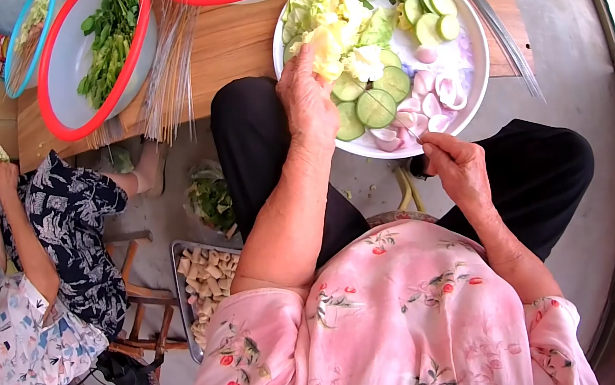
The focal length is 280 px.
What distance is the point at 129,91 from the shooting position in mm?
431

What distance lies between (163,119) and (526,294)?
66.4 centimetres

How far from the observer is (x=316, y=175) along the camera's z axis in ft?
1.036

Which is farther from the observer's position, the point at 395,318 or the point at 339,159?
the point at 339,159

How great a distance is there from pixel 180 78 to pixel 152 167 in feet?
1.411

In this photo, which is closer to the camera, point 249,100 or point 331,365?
point 331,365

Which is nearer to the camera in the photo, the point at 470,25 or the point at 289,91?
the point at 289,91

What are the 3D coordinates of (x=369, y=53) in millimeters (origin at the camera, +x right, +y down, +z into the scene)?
(93, -211, 388)

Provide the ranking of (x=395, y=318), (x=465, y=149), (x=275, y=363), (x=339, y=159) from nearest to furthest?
1. (x=275, y=363)
2. (x=395, y=318)
3. (x=465, y=149)
4. (x=339, y=159)

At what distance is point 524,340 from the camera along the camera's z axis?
0.554ft

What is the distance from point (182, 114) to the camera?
1.589 feet

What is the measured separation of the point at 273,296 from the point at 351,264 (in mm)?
98

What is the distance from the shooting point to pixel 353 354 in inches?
8.13

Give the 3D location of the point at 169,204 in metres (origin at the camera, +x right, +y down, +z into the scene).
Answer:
(-0.458, 0.049, 0.862)

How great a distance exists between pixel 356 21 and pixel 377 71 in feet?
0.309

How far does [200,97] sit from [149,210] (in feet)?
1.972

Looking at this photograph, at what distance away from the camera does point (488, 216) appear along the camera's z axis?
0.952 ft

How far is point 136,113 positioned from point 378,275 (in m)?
0.547

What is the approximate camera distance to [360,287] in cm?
28.2

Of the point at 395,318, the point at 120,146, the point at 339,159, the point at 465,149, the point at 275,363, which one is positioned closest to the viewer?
the point at 275,363

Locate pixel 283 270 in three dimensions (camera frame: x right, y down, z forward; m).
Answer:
(-0.027, 0.087, 0.307)

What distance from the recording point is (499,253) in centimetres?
28.8

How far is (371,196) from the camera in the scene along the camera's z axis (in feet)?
2.501
